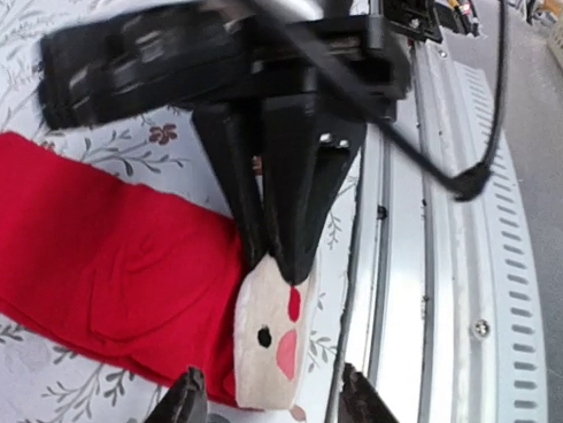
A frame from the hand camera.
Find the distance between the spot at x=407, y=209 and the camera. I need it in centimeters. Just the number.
22.7

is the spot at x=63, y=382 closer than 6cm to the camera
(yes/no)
No.

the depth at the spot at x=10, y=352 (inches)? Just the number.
5.4

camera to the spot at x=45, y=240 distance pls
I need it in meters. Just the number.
0.161

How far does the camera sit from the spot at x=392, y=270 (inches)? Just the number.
7.9

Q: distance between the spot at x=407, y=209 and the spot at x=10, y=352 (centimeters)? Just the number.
22.3

